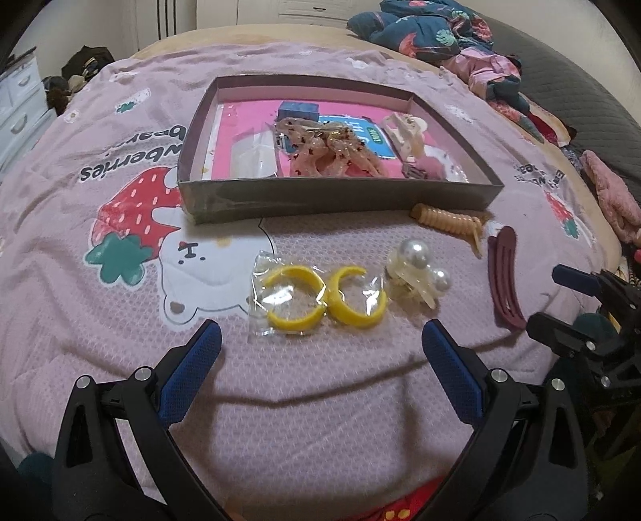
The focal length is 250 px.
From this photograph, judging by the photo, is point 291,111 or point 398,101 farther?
point 398,101

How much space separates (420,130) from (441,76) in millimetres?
684

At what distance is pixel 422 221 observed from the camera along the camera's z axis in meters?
0.19

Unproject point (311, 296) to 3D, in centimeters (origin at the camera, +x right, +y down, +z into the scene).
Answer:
(-0.5, 2.4, 14.3)

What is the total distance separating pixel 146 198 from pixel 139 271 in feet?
0.24

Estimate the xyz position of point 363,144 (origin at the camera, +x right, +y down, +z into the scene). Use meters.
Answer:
(0.039, -0.100, 0.204)

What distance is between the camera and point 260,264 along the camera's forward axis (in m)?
0.15

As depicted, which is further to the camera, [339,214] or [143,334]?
[339,214]

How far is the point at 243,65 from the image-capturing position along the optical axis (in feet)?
1.08

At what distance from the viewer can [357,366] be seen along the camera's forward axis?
0.414 ft

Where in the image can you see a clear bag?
[320,299]

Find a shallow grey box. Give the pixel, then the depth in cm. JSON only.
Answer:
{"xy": [336, 196], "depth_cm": 16.9}

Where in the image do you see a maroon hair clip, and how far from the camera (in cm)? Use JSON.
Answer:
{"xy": [502, 276], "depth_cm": 17.7}

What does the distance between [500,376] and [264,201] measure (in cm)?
15.9

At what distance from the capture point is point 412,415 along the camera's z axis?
0.12m

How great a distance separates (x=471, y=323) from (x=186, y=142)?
25.3 cm

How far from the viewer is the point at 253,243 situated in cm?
15.8

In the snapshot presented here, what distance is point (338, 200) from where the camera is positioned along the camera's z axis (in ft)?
0.57

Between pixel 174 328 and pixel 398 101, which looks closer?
pixel 174 328

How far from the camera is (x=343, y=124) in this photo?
21.8 cm
